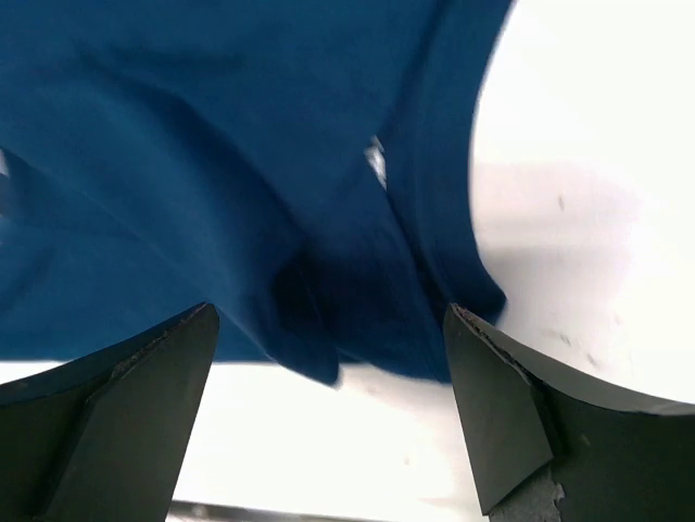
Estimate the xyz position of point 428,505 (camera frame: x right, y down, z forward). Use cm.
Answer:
(5.1, 15.0, 26.7)

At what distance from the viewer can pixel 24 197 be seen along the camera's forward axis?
0.759 feet

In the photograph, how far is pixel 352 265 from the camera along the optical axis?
0.698ft

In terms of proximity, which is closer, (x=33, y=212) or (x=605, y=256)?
(x=605, y=256)

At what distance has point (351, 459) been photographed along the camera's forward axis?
0.266 metres

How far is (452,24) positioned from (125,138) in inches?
5.79

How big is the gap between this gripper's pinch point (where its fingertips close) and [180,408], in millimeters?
56

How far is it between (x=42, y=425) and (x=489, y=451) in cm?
9.3

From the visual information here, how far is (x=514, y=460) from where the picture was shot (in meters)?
0.089

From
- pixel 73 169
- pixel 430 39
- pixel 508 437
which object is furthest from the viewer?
pixel 73 169

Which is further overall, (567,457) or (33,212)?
(33,212)

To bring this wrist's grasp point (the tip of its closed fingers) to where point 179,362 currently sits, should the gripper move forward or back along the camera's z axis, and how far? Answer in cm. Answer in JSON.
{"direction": "back", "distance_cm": 3.2}

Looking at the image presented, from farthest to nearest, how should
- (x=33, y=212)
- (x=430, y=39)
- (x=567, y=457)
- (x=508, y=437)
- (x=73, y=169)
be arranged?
(x=33, y=212)
(x=73, y=169)
(x=430, y=39)
(x=508, y=437)
(x=567, y=457)

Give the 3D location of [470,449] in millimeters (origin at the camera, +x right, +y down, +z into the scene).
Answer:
(35, 52, 120)

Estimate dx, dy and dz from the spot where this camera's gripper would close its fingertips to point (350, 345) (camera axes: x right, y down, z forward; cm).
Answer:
(0.8, 2.6, 8.2)

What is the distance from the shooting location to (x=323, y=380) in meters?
0.236

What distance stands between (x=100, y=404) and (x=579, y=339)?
0.206 m

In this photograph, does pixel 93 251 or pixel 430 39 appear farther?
pixel 93 251

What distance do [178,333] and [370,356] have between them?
13.2cm

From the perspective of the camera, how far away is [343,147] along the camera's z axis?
0.191 m

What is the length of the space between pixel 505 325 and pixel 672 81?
123 mm

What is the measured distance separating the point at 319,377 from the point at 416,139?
0.134m

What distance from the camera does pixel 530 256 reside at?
0.198 meters

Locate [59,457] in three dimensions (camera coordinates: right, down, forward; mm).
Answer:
(-48, 31, 69)

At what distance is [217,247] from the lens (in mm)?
191

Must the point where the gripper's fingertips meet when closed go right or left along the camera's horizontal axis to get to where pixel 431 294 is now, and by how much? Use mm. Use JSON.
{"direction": "right", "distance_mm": 48}

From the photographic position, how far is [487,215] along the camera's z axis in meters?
0.196
